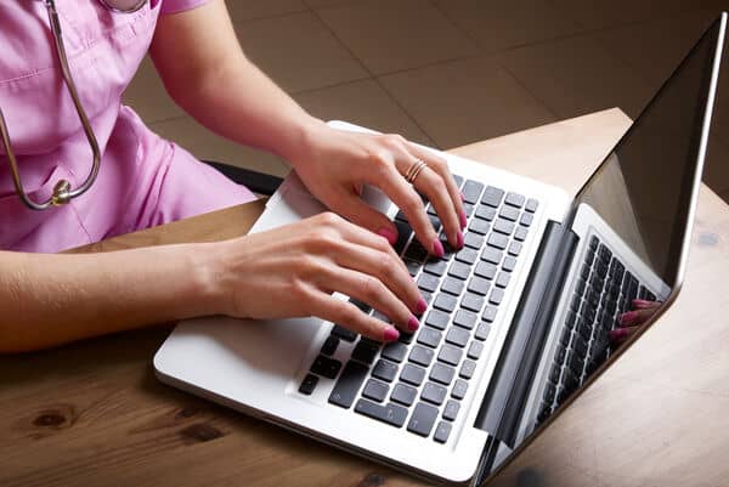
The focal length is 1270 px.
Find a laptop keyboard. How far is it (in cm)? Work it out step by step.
Location: (445, 327)
Edge pixels: (369, 417), (515, 193)
Span in the image = √((515 - 369)² + (417 - 193)²) = 267 px
True span ≈ 24.0 cm
Depth = focal length · true span / span in the image = 1270 · 24.0 / 267 = 114.2 cm
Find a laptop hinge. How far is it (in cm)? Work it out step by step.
Location: (527, 335)
Edge pixels: (493, 435), (561, 226)
Span in the image = √((561 - 493)² + (435 - 226)²) = 220 px
True span ≈ 20.0 cm
Depth = focal length · true span / span in the image = 1270 · 20.0 / 220 = 115.5 cm
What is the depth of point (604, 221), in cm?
121.1
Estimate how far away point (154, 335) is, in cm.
113.6
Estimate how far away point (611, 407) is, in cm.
116.7
